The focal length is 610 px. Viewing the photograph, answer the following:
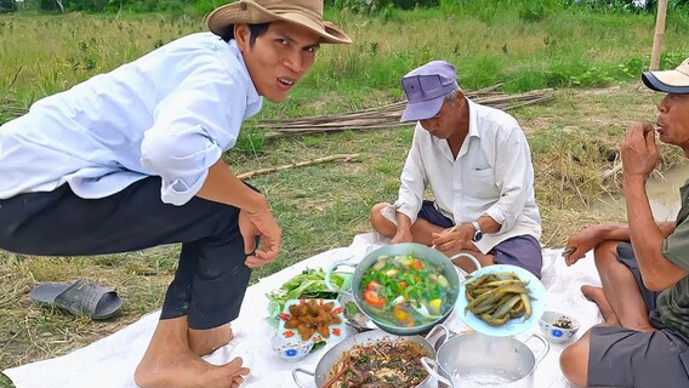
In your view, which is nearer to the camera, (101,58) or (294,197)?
(294,197)

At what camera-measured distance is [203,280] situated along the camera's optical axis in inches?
88.6

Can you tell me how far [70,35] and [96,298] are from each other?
732cm

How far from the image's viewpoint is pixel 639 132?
2.11 m

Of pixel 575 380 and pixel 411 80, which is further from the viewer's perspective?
pixel 411 80

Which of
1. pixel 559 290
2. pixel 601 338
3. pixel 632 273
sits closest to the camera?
pixel 601 338

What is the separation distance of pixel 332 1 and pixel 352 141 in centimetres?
1107

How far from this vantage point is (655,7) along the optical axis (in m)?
15.0

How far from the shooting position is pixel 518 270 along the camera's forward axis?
96.8 inches

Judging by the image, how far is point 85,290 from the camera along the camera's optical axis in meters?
2.97

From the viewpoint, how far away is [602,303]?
8.99ft

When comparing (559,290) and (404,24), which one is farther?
(404,24)

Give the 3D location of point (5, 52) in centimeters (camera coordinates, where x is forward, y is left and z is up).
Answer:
(737, 398, 166)

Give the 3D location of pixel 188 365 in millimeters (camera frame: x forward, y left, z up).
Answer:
(2305, 581, -642)

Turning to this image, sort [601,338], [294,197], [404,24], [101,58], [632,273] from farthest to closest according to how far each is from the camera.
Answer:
[404,24] → [101,58] → [294,197] → [632,273] → [601,338]

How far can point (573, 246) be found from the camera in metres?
2.75

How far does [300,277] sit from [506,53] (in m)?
7.27

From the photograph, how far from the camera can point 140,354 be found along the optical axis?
8.45 ft

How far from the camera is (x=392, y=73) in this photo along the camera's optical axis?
751 centimetres

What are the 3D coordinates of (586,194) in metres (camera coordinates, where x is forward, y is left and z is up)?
(4.93, -2.00, 0.00)

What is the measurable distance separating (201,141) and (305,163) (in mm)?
3431

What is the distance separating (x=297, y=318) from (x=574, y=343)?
1.14 meters

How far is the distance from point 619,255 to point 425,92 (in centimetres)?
114
